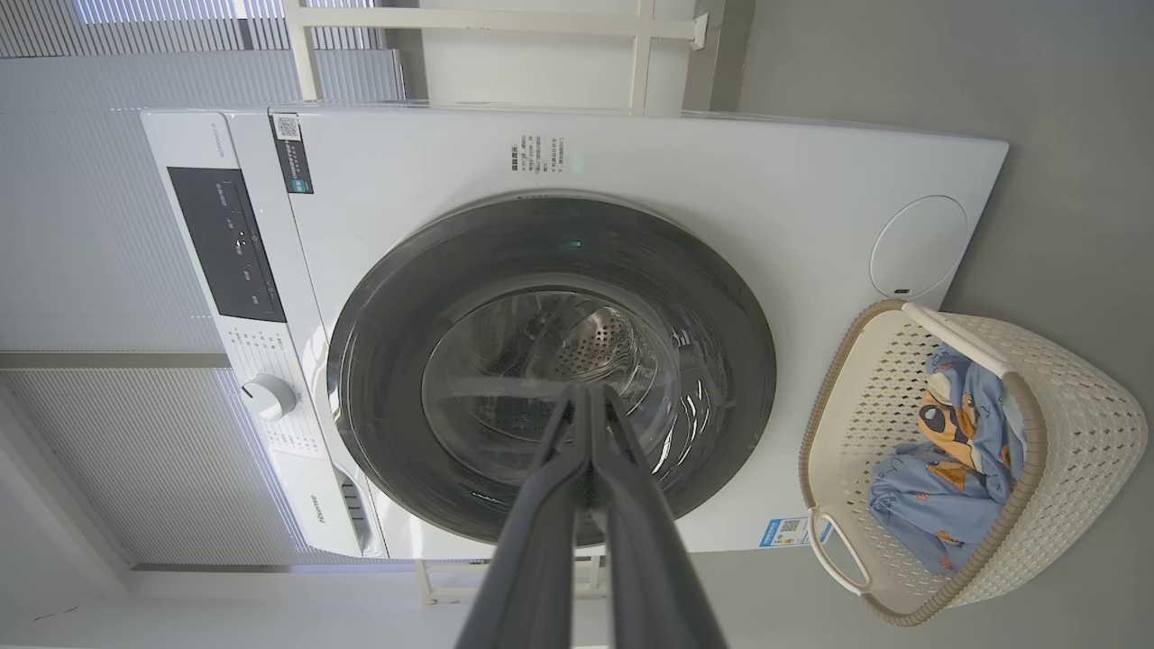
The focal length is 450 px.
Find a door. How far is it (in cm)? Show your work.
Position in the image: (378, 361)
Edges: (336, 393), (769, 330)
Apparent size = sqrt((769 - 336)^2 + (393 - 330)^2) = 438 px
Actual size ≈ 42.7 cm
Depth = focal length * actual size / apparent size = 450 * 42.7 / 438 = 43.9 cm
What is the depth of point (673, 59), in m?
1.142
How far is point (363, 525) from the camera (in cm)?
60.9
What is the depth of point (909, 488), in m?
0.455
